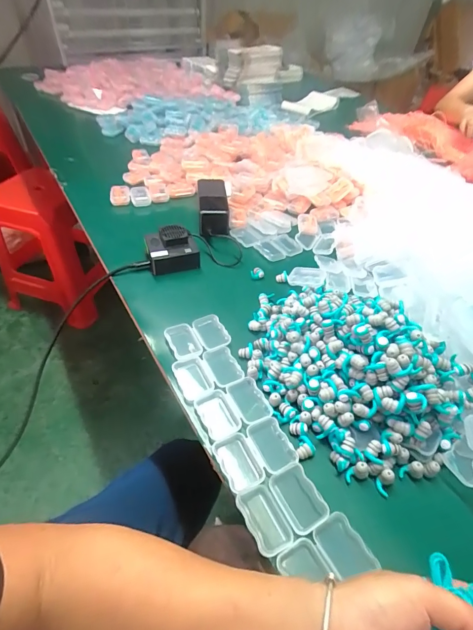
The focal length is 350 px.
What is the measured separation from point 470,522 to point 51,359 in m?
1.380

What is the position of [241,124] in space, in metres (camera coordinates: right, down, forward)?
(0.013, -0.477, 0.873)

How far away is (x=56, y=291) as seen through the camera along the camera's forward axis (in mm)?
1449

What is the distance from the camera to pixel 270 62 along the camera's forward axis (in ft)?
3.562

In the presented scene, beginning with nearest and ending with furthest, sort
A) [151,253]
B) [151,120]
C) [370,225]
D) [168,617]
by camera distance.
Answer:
[168,617] < [151,253] < [370,225] < [151,120]

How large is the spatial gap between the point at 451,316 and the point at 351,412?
6.37 inches

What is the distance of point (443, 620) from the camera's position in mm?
210

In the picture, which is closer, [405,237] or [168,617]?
[168,617]

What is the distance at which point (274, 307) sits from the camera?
0.488 meters

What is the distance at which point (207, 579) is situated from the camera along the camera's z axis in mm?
233

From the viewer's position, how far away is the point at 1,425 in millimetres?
1150

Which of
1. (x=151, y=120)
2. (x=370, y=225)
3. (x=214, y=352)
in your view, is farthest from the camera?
(x=151, y=120)

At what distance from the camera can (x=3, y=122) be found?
2091mm

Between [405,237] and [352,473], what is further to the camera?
[405,237]

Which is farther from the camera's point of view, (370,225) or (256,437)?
(370,225)

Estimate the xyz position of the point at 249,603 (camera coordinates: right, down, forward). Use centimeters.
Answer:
(0.8, 18.3, 22.0)

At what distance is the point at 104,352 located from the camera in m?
1.413

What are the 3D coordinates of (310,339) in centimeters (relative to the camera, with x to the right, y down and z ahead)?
(8.8, 2.9, 41.0)

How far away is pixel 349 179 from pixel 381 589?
0.691 meters

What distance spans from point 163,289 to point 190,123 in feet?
1.991

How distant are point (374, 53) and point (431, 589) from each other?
2.723 meters

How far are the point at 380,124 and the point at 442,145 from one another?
0.182 m

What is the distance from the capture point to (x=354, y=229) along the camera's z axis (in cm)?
61.9
